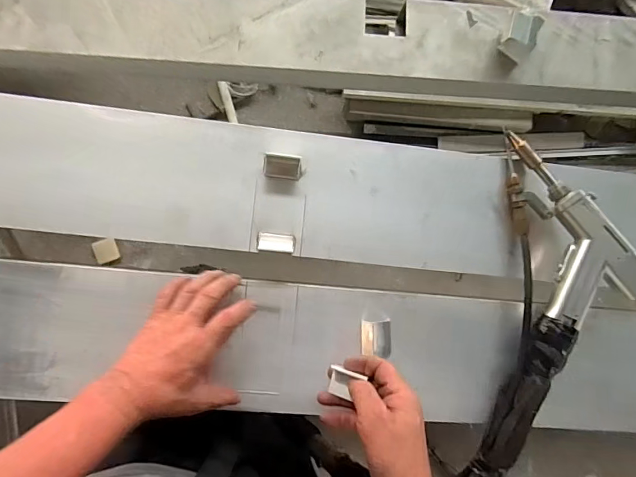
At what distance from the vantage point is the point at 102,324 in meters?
0.490

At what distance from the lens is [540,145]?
1.427 meters

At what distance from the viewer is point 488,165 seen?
53.8 cm

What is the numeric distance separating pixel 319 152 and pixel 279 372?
0.263 m

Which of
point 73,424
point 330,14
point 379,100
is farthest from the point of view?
point 379,100

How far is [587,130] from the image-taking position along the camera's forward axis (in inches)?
53.83

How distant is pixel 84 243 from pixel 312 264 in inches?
26.03

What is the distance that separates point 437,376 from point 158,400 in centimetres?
34.4

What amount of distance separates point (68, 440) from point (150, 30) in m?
0.511

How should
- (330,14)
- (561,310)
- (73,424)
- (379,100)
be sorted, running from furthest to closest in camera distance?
1. (379,100)
2. (330,14)
3. (561,310)
4. (73,424)

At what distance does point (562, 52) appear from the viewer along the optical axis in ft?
2.120

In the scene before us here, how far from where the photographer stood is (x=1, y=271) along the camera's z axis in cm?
47.3

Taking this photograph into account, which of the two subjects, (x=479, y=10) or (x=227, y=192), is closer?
(x=227, y=192)

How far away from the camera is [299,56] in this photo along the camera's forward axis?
612 millimetres

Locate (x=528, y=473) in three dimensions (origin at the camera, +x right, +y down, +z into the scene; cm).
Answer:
(63.8, 71.2, 128.6)

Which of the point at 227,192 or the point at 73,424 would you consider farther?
the point at 227,192

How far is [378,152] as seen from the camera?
0.522m

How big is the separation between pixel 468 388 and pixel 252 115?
101.4 centimetres

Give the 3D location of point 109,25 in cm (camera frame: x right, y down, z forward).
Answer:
(-28.5, -29.2, 58.1)

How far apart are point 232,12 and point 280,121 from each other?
700mm

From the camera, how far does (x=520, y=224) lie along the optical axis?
528 millimetres

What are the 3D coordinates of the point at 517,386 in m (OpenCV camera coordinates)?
(0.233, 0.173, 0.495)
